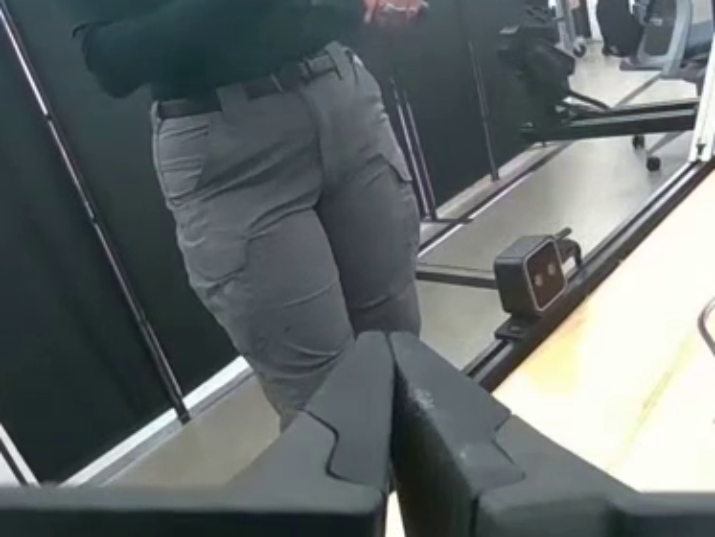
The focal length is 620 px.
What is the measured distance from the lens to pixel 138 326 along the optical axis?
2.279m

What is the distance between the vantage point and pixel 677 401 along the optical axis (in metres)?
0.358

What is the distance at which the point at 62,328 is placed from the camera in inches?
81.65

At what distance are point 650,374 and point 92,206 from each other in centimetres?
207.8

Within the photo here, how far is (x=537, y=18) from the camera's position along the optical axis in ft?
2.983

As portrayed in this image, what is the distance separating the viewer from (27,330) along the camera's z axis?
1988 millimetres

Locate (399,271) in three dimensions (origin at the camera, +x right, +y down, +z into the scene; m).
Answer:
(0.079, 0.006, 1.202)

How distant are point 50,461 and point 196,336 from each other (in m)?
0.712

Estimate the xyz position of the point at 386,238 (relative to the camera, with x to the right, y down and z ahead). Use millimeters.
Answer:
(51, -55, 1159)

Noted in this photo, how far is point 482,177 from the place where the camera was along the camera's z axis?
3700mm

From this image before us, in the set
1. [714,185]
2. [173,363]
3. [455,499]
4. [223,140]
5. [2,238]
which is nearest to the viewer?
[455,499]

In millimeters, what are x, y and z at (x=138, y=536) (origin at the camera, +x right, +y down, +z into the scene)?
(-12, 15, 34)

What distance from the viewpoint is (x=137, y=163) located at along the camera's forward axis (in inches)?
88.69

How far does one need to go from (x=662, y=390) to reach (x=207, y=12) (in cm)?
72.1

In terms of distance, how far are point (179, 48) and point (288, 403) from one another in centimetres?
61.2

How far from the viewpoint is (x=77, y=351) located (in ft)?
6.949

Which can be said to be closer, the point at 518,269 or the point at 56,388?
the point at 518,269

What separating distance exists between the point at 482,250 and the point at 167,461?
1.708 metres

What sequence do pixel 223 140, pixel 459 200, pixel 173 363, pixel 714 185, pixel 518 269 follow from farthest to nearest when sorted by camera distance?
pixel 459 200 → pixel 173 363 → pixel 223 140 → pixel 714 185 → pixel 518 269

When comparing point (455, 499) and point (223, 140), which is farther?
point (223, 140)

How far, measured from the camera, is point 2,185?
6.225 feet

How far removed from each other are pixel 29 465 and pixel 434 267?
190.4 centimetres

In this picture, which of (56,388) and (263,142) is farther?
(56,388)
